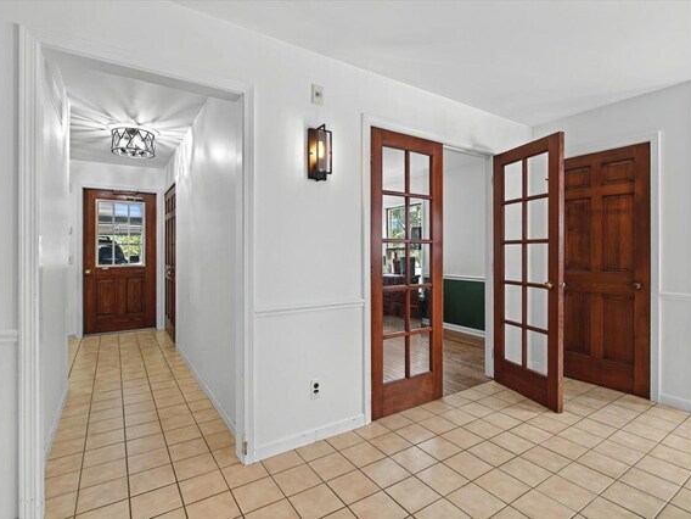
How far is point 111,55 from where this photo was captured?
6.31ft

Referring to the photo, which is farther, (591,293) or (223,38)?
(591,293)

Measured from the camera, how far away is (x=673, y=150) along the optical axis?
3.08 meters

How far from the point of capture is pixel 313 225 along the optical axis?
259 cm

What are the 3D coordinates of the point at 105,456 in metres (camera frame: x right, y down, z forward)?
(-1.51, 1.23, 2.44)

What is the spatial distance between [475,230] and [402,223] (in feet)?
9.85

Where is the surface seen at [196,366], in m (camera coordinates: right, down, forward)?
(-1.50, 1.07, 3.89)

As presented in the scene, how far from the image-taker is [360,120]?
9.18 feet

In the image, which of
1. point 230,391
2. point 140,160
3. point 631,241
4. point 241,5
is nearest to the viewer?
point 241,5

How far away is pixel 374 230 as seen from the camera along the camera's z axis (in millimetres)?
2883

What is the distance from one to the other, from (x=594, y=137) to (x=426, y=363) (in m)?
2.67

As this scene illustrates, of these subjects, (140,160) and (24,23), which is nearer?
(24,23)

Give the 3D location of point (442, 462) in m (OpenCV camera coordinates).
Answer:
(0.59, 1.22, 2.30)

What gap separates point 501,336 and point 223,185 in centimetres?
287

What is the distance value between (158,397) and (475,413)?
2698 mm

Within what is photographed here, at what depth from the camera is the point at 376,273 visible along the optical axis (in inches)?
114

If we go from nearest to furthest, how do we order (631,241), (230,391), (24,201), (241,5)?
(24,201), (241,5), (230,391), (631,241)

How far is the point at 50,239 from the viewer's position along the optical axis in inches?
101

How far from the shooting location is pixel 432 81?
2.99m

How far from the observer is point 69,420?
9.68ft

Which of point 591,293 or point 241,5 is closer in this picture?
point 241,5

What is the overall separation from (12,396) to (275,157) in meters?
1.76

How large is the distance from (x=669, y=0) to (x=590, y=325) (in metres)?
2.65
